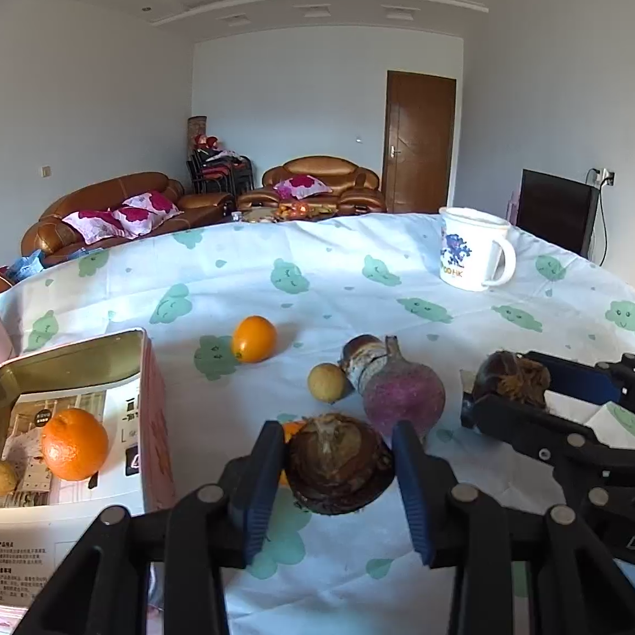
1. How wide is the small tan-yellow fruit @ (x=327, y=384), so I know how far to open the claw? Give it in millimeters. Roughly is fine. Say it as you would aloud.
Twenty-six millimetres.
